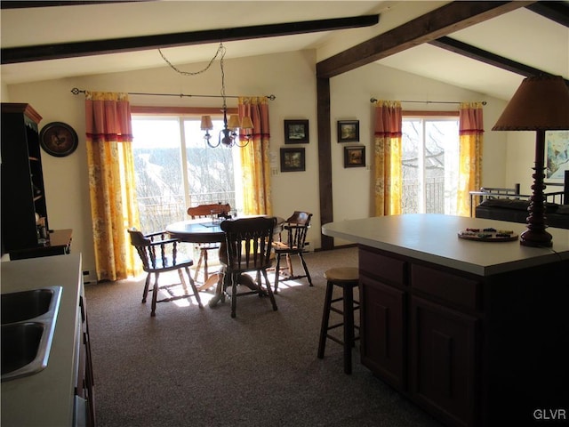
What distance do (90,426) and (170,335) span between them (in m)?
1.84

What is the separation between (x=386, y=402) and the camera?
2.15m

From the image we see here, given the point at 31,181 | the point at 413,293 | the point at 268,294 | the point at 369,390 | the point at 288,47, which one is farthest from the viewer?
the point at 288,47

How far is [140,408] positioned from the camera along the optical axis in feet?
7.21

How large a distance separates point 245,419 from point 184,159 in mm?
3626

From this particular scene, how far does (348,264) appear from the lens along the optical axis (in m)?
5.02

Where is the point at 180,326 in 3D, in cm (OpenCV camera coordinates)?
(-86, 94, 330)

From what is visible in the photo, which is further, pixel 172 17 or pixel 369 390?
pixel 172 17

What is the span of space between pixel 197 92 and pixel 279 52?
1.25 meters

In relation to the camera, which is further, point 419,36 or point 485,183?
point 485,183

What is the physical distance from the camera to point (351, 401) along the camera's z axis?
2.18 m

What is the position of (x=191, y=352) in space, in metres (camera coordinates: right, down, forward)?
(-0.66, 0.99, 2.83)

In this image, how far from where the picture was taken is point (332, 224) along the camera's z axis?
255 centimetres

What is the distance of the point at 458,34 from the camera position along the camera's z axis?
4.65 m

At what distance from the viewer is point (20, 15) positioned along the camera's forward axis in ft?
8.10

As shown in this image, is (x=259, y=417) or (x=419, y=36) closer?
(x=259, y=417)

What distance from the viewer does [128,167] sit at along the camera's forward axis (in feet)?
15.1

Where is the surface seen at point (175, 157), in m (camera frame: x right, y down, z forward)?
(-1.38, -0.70, 5.03)

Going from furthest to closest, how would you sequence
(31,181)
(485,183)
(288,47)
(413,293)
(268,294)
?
(485,183)
(288,47)
(268,294)
(31,181)
(413,293)

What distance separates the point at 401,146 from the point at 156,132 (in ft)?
11.8

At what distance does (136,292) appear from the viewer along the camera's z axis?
426cm

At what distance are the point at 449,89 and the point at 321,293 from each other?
4.51m

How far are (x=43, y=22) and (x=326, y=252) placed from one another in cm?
422
